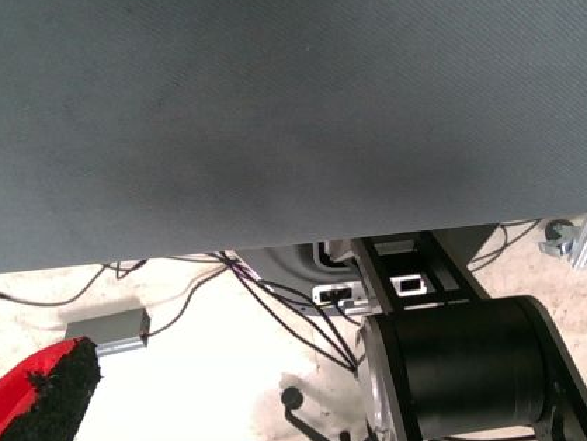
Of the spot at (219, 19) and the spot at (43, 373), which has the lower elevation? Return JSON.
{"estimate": "spot at (219, 19)"}
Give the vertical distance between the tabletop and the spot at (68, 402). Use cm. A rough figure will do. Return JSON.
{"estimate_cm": 9}
